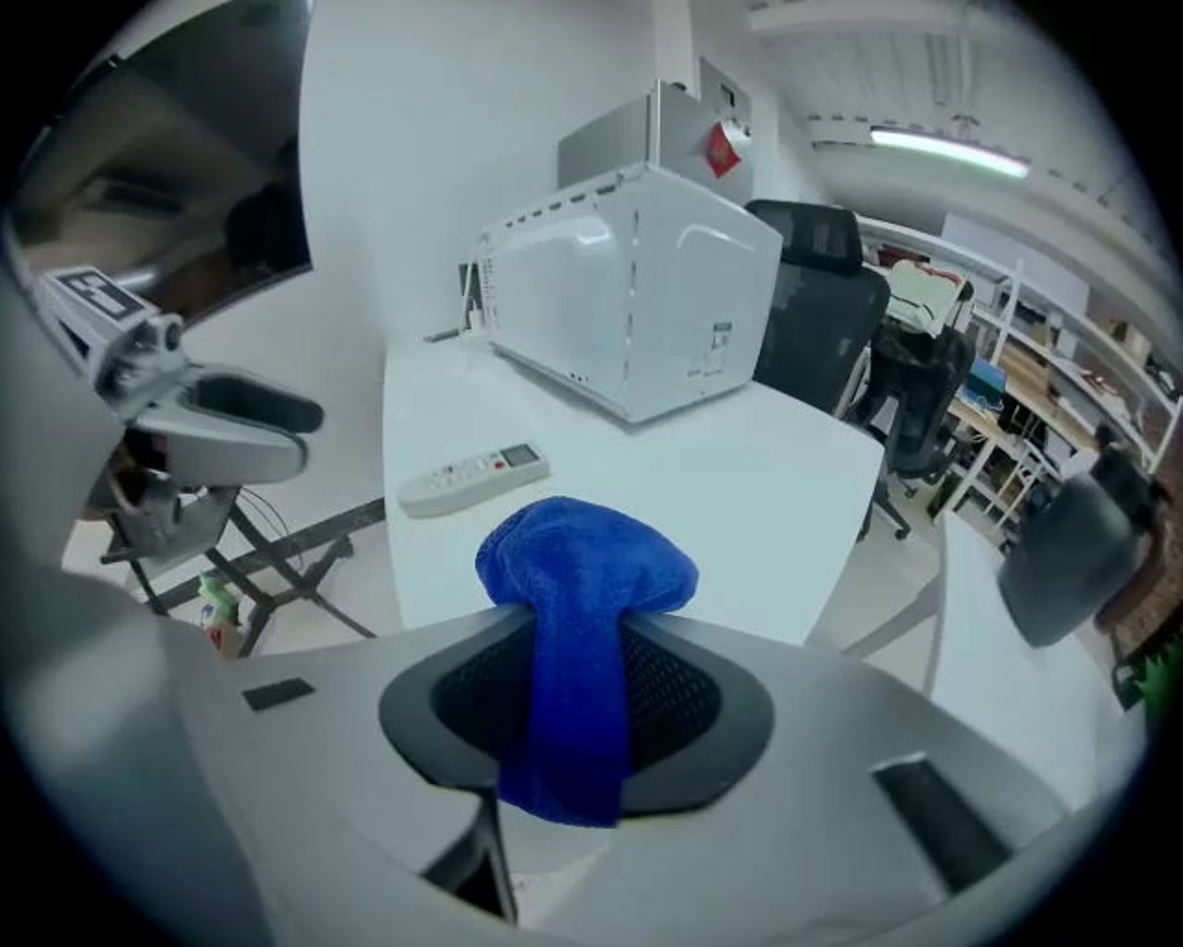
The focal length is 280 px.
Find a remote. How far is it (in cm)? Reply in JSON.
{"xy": [470, 476], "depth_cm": 22.1}
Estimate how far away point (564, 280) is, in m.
0.262
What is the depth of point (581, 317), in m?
0.274
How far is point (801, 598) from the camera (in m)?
0.153
